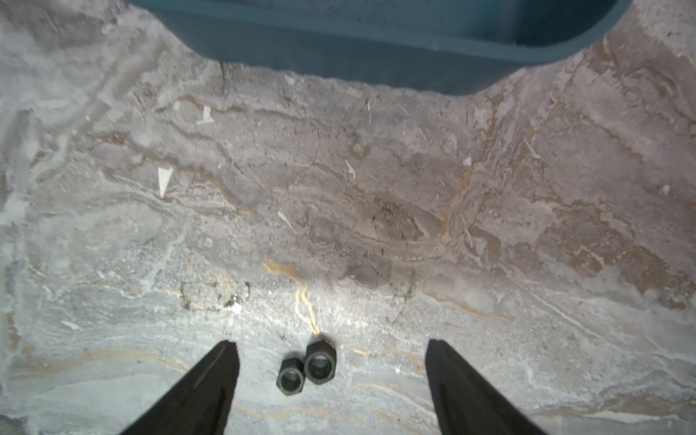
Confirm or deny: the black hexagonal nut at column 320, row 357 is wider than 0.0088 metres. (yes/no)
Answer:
yes
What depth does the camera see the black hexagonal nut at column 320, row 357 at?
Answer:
0.166 metres
